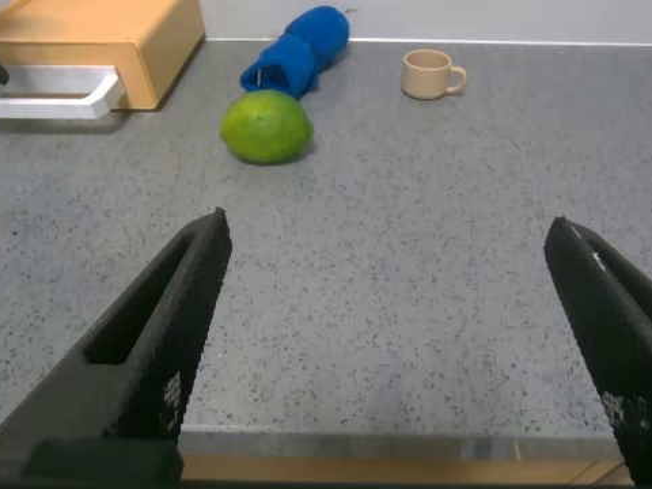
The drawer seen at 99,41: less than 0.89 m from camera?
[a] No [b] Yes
[b] Yes
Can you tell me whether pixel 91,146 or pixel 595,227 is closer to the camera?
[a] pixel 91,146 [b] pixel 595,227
[b] pixel 595,227
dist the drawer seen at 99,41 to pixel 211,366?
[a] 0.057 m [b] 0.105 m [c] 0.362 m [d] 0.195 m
[c] 0.362 m
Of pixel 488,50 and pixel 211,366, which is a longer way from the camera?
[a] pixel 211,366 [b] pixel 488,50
[b] pixel 488,50
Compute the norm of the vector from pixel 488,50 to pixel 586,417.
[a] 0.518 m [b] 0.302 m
[a] 0.518 m
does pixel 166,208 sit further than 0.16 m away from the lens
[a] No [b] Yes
[b] Yes
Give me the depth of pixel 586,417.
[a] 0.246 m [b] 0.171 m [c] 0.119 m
[a] 0.246 m
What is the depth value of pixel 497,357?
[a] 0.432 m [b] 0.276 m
[b] 0.276 m
